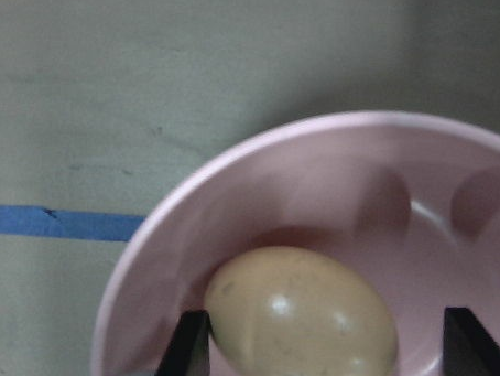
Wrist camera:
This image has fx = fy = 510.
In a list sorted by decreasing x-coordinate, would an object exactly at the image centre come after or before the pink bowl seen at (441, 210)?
after
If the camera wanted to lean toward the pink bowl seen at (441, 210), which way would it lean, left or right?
right
